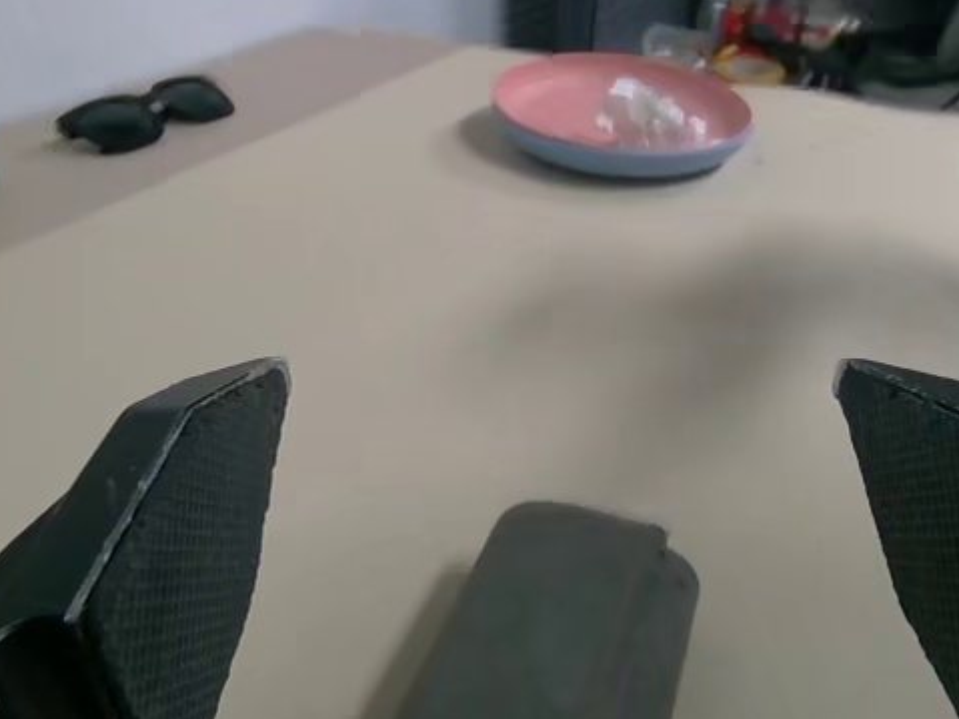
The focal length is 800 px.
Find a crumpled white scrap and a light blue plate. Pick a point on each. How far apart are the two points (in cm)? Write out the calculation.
Crumpled white scrap: at (649, 103), depth: about 63.3 cm
Light blue plate: at (621, 165), depth: about 51.6 cm
Difference in the image plane: about 8.4 cm
Depth difference = 63.3 - 51.6 = 11.7 cm
Total distance = sqrt(difference in the image plane^2 + depth difference^2) = sqrt(8.4^2 + 11.7^2) = 14.4 cm
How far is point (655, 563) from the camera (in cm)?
21.7
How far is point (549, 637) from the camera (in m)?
0.199
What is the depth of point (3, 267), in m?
0.415
